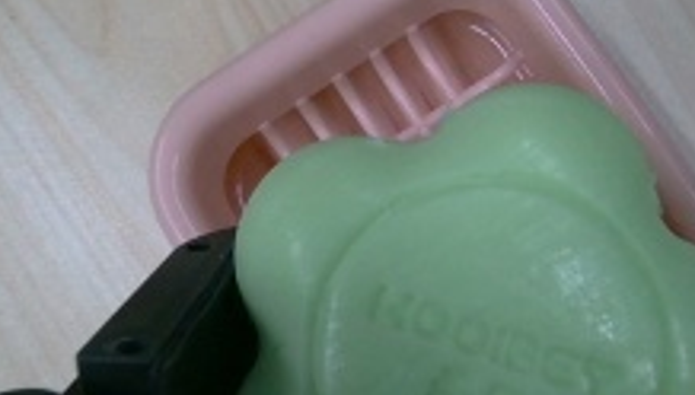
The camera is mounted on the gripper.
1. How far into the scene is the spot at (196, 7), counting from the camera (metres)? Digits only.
0.170
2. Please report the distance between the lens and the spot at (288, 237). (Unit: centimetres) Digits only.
7.5
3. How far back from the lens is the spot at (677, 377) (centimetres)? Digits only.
6.5
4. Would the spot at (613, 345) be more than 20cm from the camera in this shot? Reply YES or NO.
NO.
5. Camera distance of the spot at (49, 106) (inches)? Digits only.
6.8
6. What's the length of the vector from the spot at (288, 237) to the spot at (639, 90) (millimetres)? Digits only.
109
